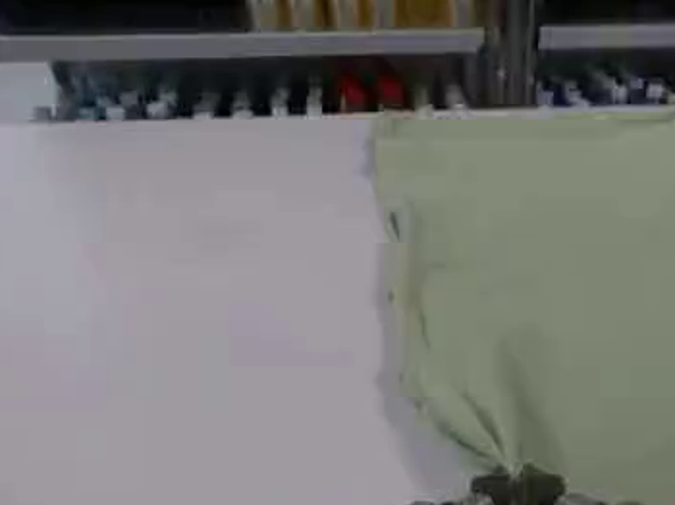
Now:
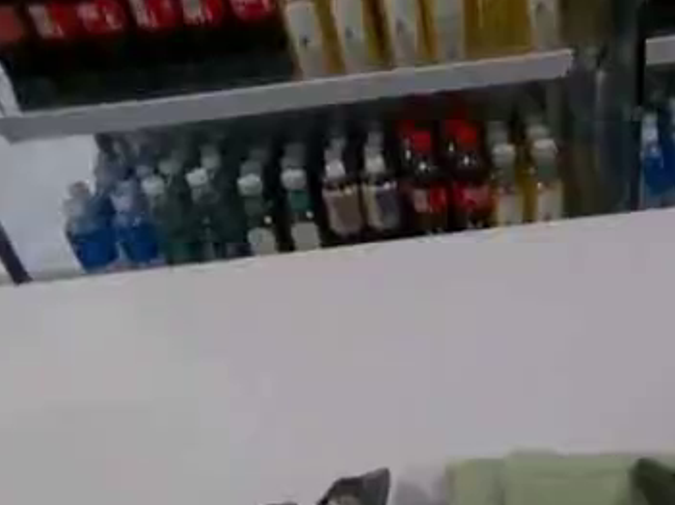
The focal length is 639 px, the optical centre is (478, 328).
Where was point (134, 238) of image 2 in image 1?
hidden
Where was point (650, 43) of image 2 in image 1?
[544, 30]
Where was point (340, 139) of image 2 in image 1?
[285, 90]
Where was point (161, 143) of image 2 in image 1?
[118, 83]
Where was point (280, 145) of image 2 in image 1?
[230, 93]
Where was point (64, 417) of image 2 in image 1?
[127, 176]
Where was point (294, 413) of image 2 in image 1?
[271, 178]
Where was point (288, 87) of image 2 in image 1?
[243, 37]
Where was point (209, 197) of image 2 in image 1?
hidden
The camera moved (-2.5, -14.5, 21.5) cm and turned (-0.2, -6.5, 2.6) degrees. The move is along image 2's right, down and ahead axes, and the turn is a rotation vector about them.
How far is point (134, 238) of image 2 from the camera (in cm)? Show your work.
In image 1: hidden, so can't triangulate
Depth ~ 106.2 cm
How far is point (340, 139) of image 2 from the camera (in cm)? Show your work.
In image 1: (285, 90)
Lens distortion: small
Corrected for the turn = (285, 90) rotated by (0.2, 6.5, -2.6) degrees = (351, 101)
Parallax in y = 101 - 139 = -38 px
Pixels from centre = 101 - 328 = -227 px
Depth = (focal length * move down - pixels from centre * move ahead) / parallax = (639 * (-14.5) - (-227) * 21.5) / (-38) = (-9265.5 - (-4880.5)) / (-38) = -4385 / (-38) = 115.4 cm
